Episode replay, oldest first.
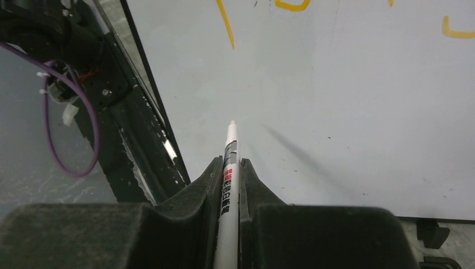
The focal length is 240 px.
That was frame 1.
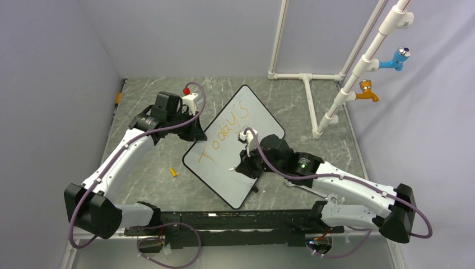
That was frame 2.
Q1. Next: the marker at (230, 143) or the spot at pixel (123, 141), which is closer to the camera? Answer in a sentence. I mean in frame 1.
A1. Of the marker at (230, 143) and the spot at pixel (123, 141), nearest the camera position is the marker at (230, 143).

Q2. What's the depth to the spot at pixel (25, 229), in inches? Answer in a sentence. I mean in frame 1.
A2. The z-distance from the camera to the spot at pixel (25, 229) is 1.3 inches.

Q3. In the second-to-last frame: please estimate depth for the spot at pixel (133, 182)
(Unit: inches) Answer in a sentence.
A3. Measured from the camera, the spot at pixel (133, 182) is 14.2 inches away.

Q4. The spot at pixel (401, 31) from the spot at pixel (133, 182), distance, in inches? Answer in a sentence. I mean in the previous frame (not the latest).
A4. The 3D distance between the spot at pixel (401, 31) and the spot at pixel (133, 182) comes to 14.3 inches.

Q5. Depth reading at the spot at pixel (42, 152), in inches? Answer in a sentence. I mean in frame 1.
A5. The range from the camera to the spot at pixel (42, 152) is 16.0 inches.

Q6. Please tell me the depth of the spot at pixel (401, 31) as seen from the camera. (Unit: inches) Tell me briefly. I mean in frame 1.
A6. The depth of the spot at pixel (401, 31) is 6.5 inches.

